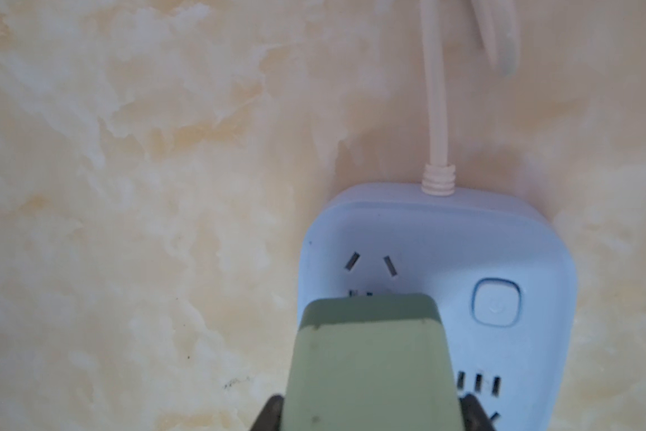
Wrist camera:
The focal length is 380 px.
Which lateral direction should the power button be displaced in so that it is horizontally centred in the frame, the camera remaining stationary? left
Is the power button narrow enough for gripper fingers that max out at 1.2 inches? yes
